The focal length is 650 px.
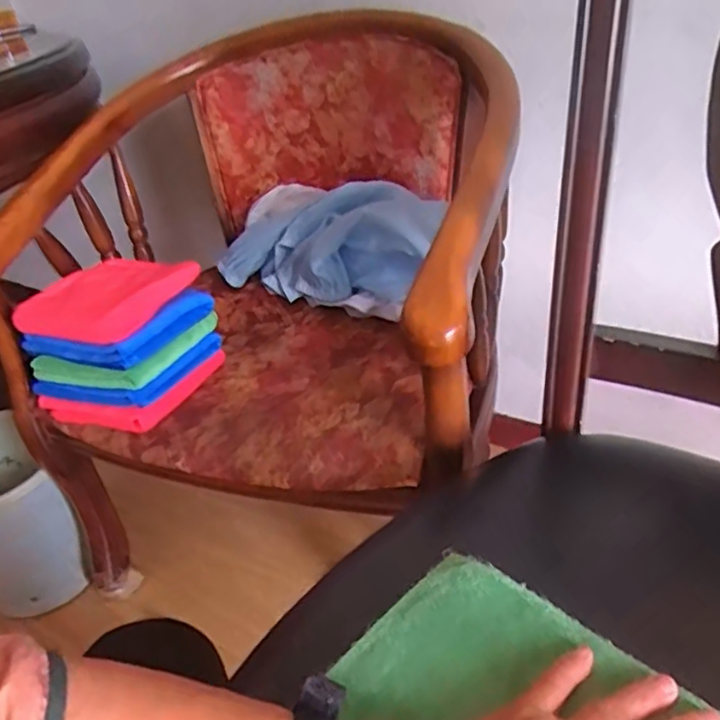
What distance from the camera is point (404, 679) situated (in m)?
0.381

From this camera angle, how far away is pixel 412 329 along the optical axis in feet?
1.719

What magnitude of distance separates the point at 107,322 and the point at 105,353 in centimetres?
3.6

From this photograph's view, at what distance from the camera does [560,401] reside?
1.925ft

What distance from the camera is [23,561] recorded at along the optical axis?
43.37 inches

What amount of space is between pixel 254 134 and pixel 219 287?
25.2 centimetres

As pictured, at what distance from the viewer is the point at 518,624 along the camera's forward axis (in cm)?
40.4

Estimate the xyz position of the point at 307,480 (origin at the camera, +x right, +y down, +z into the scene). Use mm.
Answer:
(-56, 128, 685)

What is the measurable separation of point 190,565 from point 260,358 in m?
0.547

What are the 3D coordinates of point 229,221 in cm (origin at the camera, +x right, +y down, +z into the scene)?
(-22.4, -23.9, 111.3)

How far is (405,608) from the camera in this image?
1.393ft

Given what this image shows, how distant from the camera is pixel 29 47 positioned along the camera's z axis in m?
1.649

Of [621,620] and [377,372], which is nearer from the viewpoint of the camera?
[621,620]

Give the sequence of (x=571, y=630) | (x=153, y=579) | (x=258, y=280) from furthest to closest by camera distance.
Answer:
(x=153, y=579) → (x=258, y=280) → (x=571, y=630)

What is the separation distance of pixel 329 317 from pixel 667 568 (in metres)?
0.566

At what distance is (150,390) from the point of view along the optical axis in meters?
0.760

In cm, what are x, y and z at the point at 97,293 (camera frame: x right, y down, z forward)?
(-32.4, -8.2, 80.0)

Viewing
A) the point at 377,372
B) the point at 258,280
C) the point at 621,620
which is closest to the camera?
the point at 621,620

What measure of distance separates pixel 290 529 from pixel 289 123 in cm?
74.9

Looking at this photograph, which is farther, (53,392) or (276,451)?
(53,392)

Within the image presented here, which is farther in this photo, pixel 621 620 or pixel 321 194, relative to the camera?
pixel 321 194

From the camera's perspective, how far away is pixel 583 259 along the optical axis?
20.50 inches

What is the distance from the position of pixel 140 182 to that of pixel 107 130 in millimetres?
152
